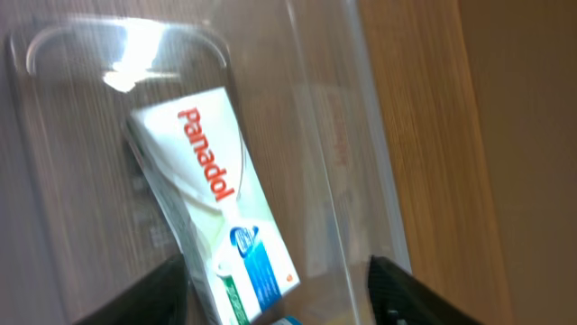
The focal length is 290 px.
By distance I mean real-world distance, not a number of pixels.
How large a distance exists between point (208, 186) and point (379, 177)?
0.173m

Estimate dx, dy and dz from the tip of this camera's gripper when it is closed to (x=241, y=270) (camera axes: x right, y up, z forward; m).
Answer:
(-0.024, -0.023, 0.062)

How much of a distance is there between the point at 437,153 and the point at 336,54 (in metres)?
0.167

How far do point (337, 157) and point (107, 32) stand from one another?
17.7 cm

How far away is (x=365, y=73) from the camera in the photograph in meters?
0.271

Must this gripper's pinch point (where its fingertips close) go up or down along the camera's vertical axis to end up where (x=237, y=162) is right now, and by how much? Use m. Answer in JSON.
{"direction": "up", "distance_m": 0.035}

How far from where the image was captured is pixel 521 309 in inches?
14.22

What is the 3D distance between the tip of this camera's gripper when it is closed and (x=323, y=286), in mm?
145

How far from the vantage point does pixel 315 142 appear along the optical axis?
0.759 feet

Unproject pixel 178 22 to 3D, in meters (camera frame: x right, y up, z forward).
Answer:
(-0.066, 0.086, 0.180)

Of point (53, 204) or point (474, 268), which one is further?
point (474, 268)

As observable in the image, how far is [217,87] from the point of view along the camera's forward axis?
0.190 m

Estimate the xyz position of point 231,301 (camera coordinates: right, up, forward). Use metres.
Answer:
(-0.029, -0.074, 0.153)

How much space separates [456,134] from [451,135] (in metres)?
0.014

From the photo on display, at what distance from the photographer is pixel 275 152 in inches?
8.29

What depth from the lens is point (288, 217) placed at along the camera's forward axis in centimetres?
21.2

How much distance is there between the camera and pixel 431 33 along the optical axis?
0.339 metres

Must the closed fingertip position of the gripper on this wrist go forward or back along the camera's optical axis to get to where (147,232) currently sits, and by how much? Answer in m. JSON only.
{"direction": "forward", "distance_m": 0.066}

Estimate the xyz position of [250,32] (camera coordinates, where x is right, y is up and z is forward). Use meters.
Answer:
(-0.025, 0.092, 0.207)

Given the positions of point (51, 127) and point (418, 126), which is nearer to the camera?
point (51, 127)

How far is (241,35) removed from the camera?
203 mm

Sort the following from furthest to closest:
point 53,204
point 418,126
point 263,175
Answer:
point 418,126, point 263,175, point 53,204

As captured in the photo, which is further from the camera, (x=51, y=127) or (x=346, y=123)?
(x=346, y=123)

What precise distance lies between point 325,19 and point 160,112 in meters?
0.172

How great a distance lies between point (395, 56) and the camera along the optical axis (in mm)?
298

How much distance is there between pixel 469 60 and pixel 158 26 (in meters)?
0.359

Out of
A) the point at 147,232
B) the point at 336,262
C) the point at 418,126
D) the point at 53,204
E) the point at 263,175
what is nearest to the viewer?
the point at 53,204
